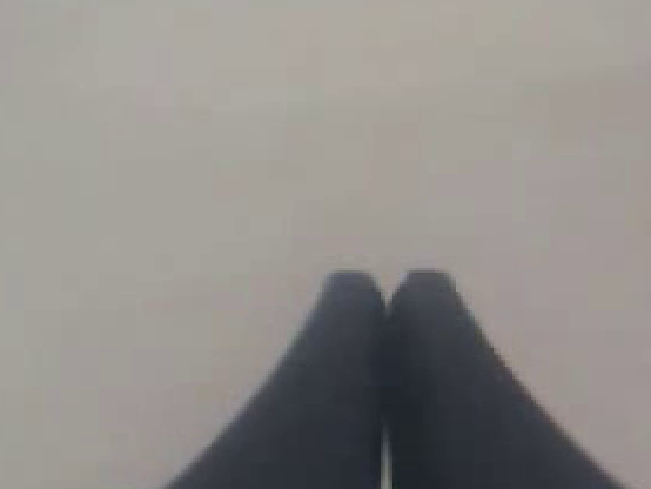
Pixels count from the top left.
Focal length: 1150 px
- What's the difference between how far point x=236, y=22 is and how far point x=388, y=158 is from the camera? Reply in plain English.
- 8.4 cm more distance.
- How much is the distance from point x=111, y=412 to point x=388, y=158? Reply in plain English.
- Roughly 14.4 cm.
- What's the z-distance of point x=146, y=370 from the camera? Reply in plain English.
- I'd say 37.9 cm.
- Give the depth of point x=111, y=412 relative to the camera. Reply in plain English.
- Its depth is about 36.8 cm.
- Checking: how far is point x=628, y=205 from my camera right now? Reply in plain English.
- I'd estimate 41.5 cm.
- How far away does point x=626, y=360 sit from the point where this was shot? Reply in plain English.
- Close to 36.2 cm.
